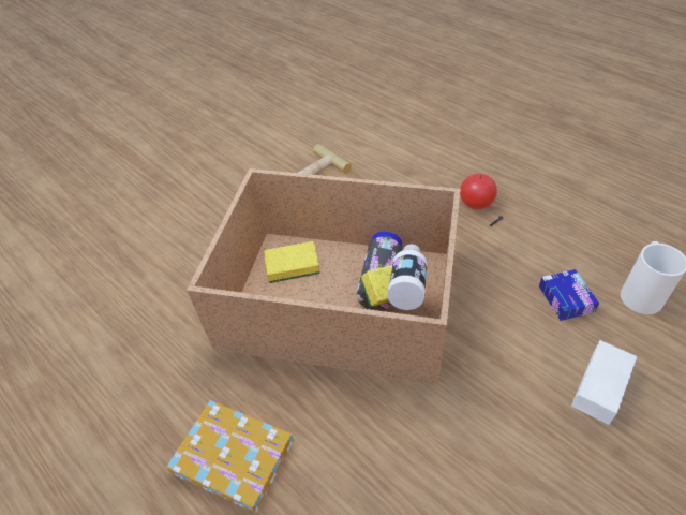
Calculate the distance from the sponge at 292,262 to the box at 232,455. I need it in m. 0.381 metres.
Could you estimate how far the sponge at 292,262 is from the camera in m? 1.041 metres.
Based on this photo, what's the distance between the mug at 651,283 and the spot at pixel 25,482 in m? 1.052 metres.
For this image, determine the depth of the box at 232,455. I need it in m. 0.798 metres.
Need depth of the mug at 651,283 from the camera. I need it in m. 0.893 metres.
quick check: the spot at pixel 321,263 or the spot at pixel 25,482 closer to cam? The spot at pixel 25,482.
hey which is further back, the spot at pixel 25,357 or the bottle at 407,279 The spot at pixel 25,357.
